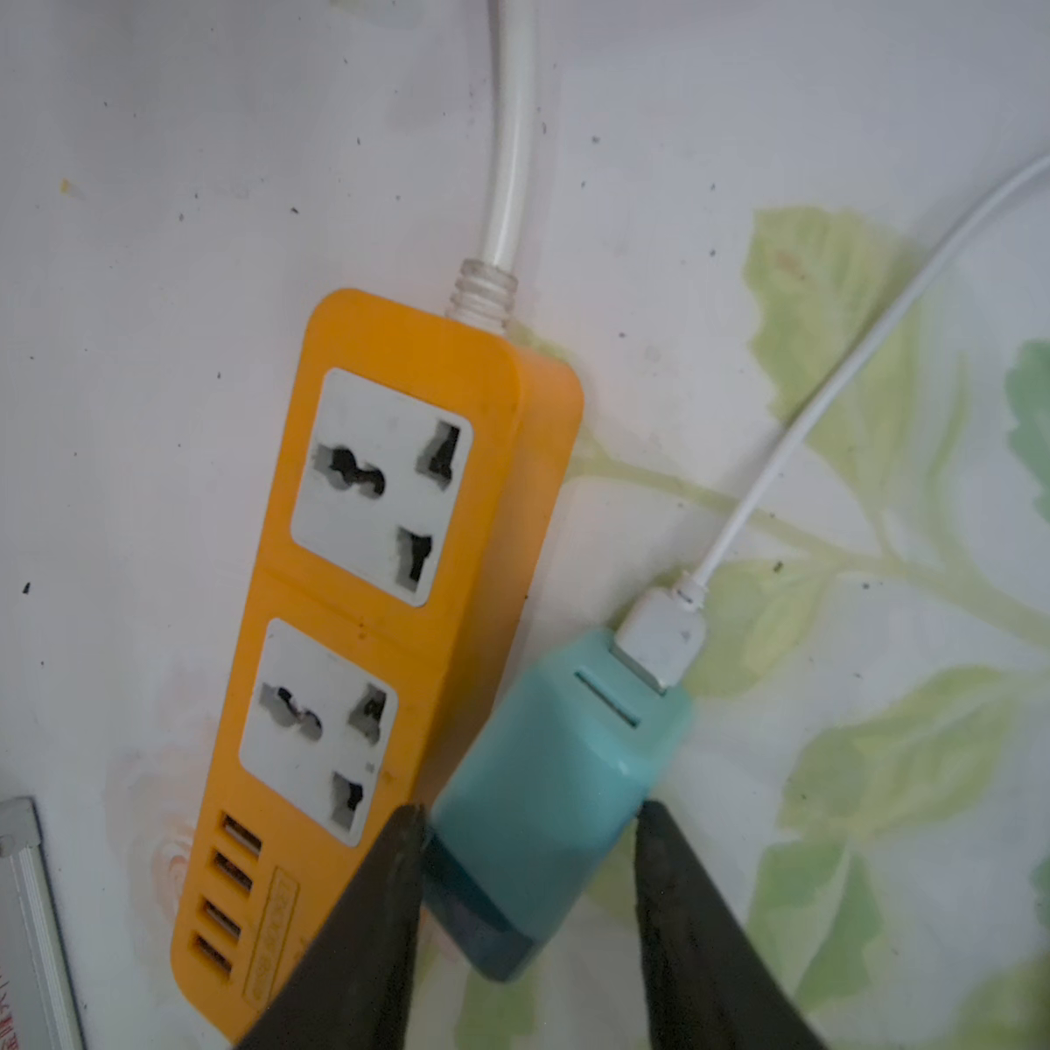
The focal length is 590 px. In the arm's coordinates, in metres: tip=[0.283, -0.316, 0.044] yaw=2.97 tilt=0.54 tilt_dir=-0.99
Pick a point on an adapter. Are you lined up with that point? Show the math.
Adapter: pixel (557, 781)
Where the gripper would land: (536, 841)
Gap right in the image: about 0.004 m
Gap up in the image: about 0.011 m
Image right, in the arm's axes = (cos(yaw), sin(yaw)) = (cos(2.97), sin(2.97)) = (-0.985, 0.171)
Image up, in the arm's axes = (-sin(yaw), cos(yaw)) = (-0.171, -0.985)
Move = gap right * image right + gap up * image up = 0.004 * (-0.985, 0.171) + 0.011 * (-0.171, -0.985) = (-0.006, -0.010) m
New position = tip + move = (0.283, -0.316) + (-0.006, -0.010) = (0.277, -0.326) m
Length of the move = sqrt((-0.006)^2 + (-0.010)^2) = 0.012 m
Lined up (within 0.02 m)? 0.012 < 0.02, so yes
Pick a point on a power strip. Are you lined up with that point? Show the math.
Power strip: pixel (402, 581)
Where the gripper would land: (536, 841)
Gap right in the image: about -0.031 m
Gap up in the image: about 0.036 m
Image right, in the arm's axes = (cos(yaw), sin(yaw)) = (cos(2.97), sin(2.97)) = (-0.985, 0.171)
Image up, in the arm's axes = (-sin(yaw), cos(yaw)) = (-0.171, -0.985)
Move = gap right * image right + gap up * image up = -0.031 * (-0.985, 0.171) + 0.036 * (-0.171, -0.985) = (0.024, -0.041) m
New position = tip + move = (0.283, -0.316) + (0.024, -0.041) = (0.307, -0.357) m
Length of the move = sqrt(0.024^2 + (-0.041)^2) = 0.048 m
Lined up (within 0.02 m)? 0.048 >= 0.02, so no
